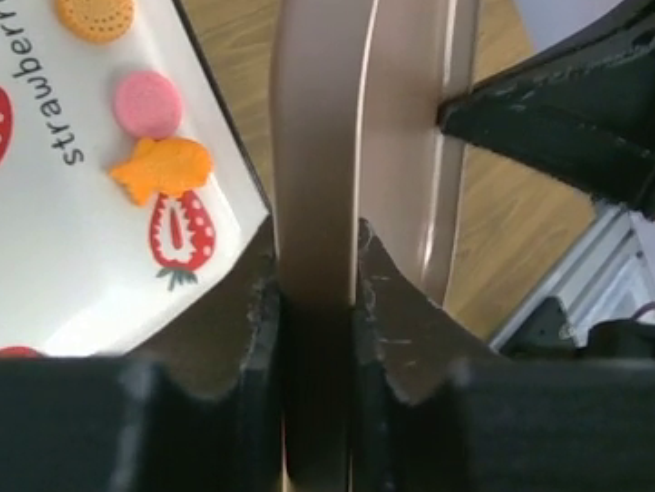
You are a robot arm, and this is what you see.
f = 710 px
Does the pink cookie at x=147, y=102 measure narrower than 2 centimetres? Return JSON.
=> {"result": false}
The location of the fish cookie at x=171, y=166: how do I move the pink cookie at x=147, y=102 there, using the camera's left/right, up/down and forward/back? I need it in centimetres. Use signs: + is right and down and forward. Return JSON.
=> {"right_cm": 1.7, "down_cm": 3.9, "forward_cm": -1.0}
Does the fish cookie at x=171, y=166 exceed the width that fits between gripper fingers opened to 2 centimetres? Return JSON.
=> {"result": true}
